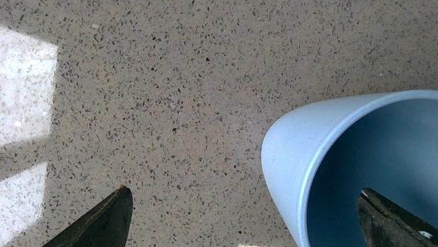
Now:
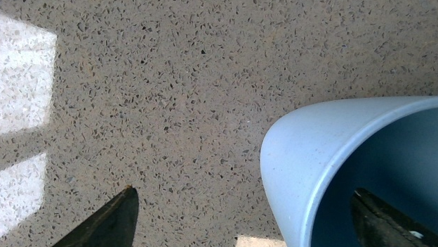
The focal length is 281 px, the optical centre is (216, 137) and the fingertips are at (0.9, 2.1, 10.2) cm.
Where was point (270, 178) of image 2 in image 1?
[271, 168]
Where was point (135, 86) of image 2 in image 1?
[146, 91]
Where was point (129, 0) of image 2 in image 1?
[141, 13]
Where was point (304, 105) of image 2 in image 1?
[300, 106]
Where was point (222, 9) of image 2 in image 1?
[225, 21]
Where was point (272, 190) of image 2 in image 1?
[273, 178]
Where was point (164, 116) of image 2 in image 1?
[172, 118]
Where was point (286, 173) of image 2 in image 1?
[284, 161]
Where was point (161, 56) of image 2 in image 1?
[170, 63]
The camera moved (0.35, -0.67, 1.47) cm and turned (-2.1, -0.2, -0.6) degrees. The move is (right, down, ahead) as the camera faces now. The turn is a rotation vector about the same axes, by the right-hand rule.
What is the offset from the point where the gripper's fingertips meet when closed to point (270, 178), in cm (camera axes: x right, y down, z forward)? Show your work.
Match in image 1: (271, 168)
Lens distortion: small
With the camera's turn undone = (271, 168) rotated by (2.1, 0.2, 0.6) degrees = (272, 158)
Shift in y = 158 - 178 = -20 px
Pixels from centre = 158 - 137 = 21 px
Depth = (focal length * move down - pixels from centre * move ahead) / shift = (281 * (-0.67) - 21 * 1.47) / (-20) = (-188.27 - 30.87) / (-20) = -219.14 / (-20) = 11.0 cm
Right of the camera = (x - centre x) * depth / focal length = (270 - 216) * 11.0 / 281 = 2.1 cm
Down from the camera = (y - centre y) * depth / focal length = (178 - 137) * 11.0 / 281 = 1.6 cm
Offset = (right, down, depth) - fingertips = (2.1, 1.6, 11.0) - (0.9, 2.1, 10.2) = (1.2, -0.5, 0.8) cm
Between the fingers? maybe
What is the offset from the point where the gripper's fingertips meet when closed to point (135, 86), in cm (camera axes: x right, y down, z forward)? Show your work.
Match in image 1: (146, 91)
Lens distortion: small
With the camera's turn undone = (146, 91) rotated by (2.1, 0.2, 0.6) degrees = (147, 80)
Shift in x = 147 - 135 = 12 px
Pixels from centre = 147 - 216 = -69 px
Depth = (focal length * move right - pixels from centre * move ahead) / shift = (281 * 0.35 - (-69) * 1.47) / 12 = (98.35 - (-101.43)) / 12 = 199.78 / 12 = 16.6 cm
Right of the camera = (x - centre x) * depth / focal length = (135 - 216) * 16.6 / 281 = -4.8 cm
Down from the camera = (y - centre y) * depth / focal length = (86 - 137) * 16.6 / 281 = -3.0 cm
Offset = (right, down, depth) - fingertips = (-4.8, -3.0, 16.6) - (0.9, 2.1, 10.2) = (-5.7, -5.1, 6.4) cm
Between the fingers? no
